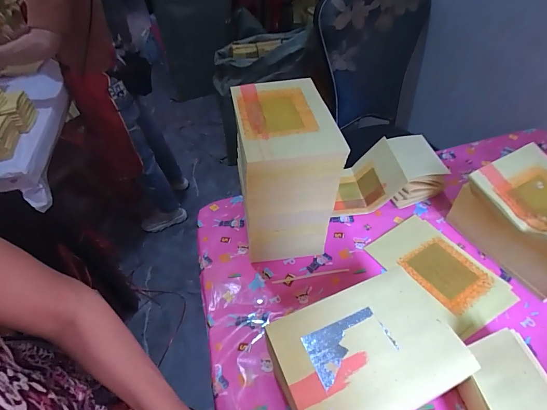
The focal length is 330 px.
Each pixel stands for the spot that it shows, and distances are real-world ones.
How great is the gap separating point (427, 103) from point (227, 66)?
100.3 centimetres

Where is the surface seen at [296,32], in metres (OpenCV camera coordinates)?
(0.113, -0.866, 1.646)

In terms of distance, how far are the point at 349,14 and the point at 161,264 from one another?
53.43 inches

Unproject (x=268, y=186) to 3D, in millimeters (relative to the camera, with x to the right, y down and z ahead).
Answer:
(-8, -31, 553)

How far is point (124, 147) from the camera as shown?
1.441m

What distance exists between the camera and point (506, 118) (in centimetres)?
150.4

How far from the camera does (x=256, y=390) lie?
54.2cm

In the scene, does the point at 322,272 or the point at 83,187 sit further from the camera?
the point at 83,187

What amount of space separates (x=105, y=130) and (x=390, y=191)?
4.019ft

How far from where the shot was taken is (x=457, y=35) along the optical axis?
1.211 meters

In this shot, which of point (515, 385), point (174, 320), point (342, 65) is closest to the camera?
point (515, 385)

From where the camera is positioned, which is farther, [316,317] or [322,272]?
[322,272]

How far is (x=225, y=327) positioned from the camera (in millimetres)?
615

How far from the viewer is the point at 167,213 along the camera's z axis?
173.0 centimetres

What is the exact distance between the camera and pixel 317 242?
67.0 centimetres

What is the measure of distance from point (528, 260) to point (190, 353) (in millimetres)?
1177

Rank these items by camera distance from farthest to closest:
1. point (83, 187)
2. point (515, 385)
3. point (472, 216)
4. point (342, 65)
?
point (83, 187) → point (342, 65) → point (472, 216) → point (515, 385)

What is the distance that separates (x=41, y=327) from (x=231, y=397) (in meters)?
0.329

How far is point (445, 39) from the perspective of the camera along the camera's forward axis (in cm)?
123.0

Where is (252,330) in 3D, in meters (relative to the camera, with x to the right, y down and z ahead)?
(-0.039, 0.232, 0.608)

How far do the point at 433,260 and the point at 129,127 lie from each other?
1268mm

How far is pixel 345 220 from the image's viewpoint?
2.491ft

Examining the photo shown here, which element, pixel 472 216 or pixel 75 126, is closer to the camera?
pixel 472 216
